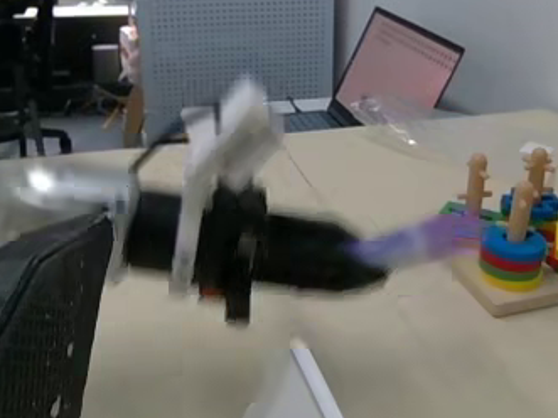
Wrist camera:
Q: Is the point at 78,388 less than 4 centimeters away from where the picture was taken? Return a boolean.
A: false
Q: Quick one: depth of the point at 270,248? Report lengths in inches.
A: roughly 13.9 inches
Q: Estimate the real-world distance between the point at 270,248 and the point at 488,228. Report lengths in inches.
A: roughly 9.9 inches
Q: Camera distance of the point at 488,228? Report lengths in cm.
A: roughly 53.5 centimeters
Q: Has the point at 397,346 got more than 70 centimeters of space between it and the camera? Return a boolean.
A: false
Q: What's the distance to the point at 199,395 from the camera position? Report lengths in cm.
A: roughly 41.0 centimeters
